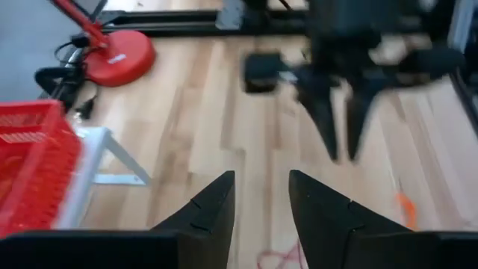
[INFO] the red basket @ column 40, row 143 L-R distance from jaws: 171 mm to the left
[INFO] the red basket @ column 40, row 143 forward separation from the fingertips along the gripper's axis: 81 mm
